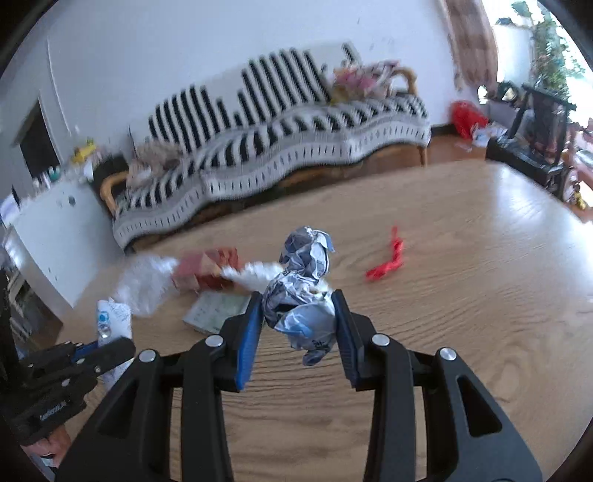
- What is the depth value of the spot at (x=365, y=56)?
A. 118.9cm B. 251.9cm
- A. 118.9cm
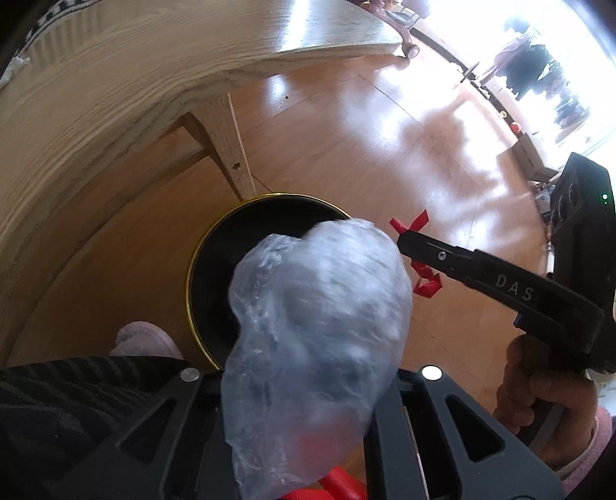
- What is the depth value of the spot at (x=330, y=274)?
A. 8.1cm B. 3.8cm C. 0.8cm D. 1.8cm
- A. 8.1cm
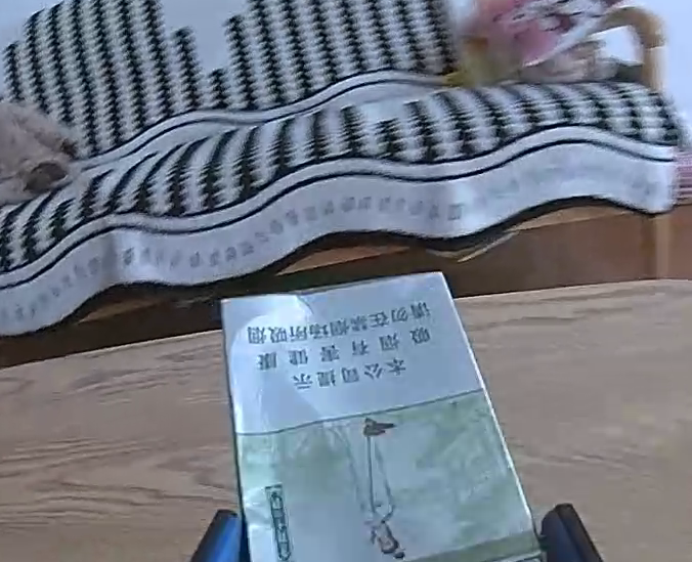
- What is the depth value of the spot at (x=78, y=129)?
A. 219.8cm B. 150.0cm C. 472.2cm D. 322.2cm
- B. 150.0cm
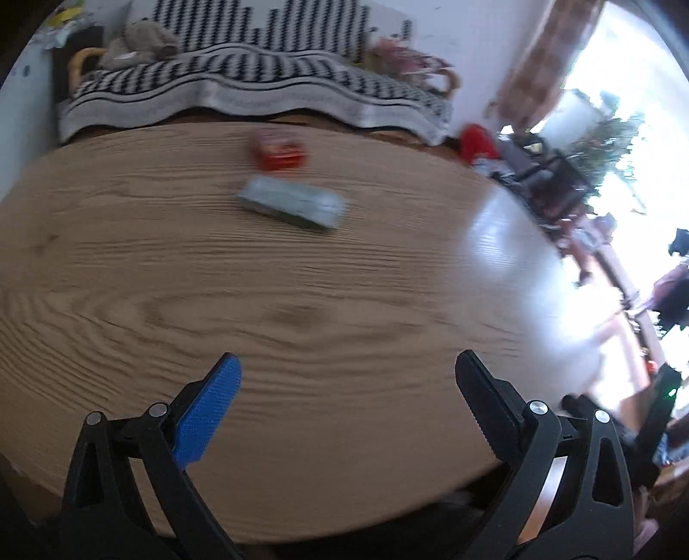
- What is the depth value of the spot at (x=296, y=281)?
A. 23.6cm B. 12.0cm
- A. 23.6cm
